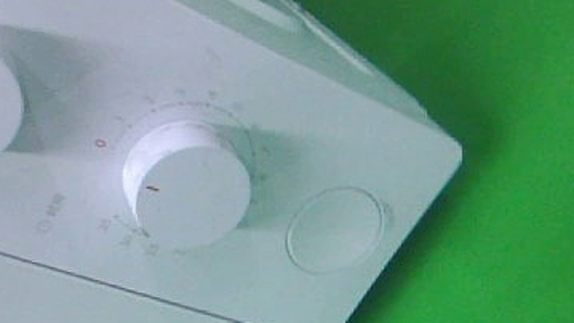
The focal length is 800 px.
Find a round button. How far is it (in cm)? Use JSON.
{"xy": [334, 229], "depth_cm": 26.8}
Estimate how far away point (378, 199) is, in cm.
26.7
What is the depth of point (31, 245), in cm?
24.3
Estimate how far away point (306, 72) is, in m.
0.237
